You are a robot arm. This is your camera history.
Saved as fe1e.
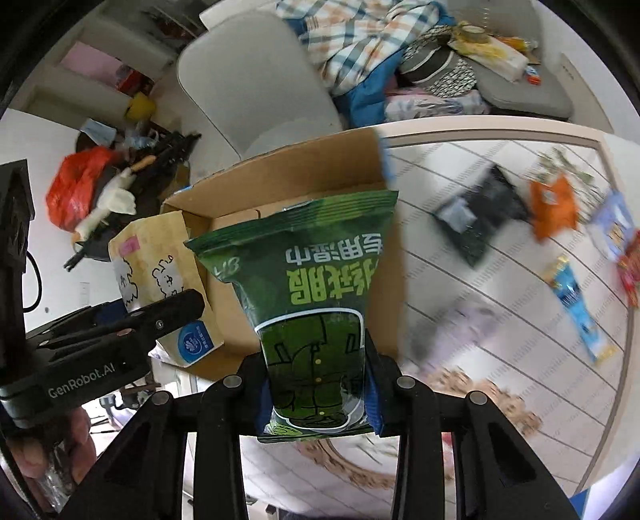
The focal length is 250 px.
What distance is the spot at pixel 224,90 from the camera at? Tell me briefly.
Roughly 552 millimetres.
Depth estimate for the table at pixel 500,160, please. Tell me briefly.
Roughly 238 millimetres.
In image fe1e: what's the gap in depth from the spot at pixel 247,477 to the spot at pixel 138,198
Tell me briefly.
About 993 millimetres.
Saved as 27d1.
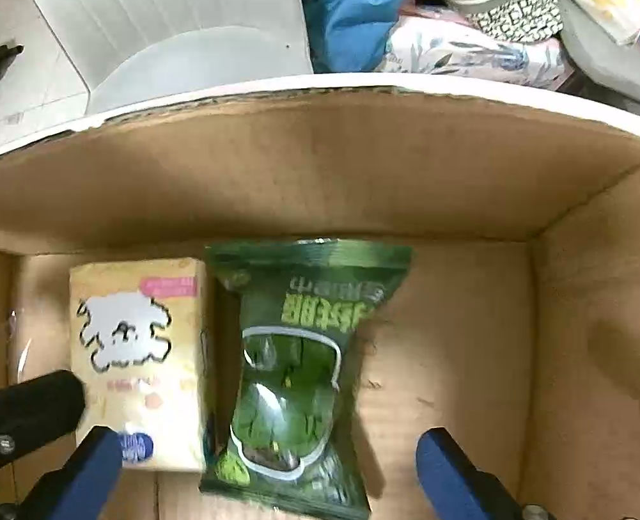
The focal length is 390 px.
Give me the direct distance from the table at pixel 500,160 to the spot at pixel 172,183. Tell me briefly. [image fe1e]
About 1826 millimetres.
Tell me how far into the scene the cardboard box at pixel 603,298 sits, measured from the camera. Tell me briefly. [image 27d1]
About 121 millimetres from the camera.
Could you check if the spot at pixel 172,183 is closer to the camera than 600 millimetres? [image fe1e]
no
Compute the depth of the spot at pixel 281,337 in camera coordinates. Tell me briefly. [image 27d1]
Roughly 139 millimetres.
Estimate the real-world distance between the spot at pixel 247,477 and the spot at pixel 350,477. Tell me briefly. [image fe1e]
Estimated: 220 millimetres.
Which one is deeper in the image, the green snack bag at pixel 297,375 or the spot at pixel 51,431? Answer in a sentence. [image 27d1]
The green snack bag at pixel 297,375 is more distant.
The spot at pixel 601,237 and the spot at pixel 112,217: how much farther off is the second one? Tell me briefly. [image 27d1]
Roughly 31 millimetres.
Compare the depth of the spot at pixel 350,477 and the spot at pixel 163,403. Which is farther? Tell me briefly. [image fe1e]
The spot at pixel 350,477, by depth.
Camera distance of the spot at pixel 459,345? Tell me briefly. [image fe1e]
247 millimetres or so.
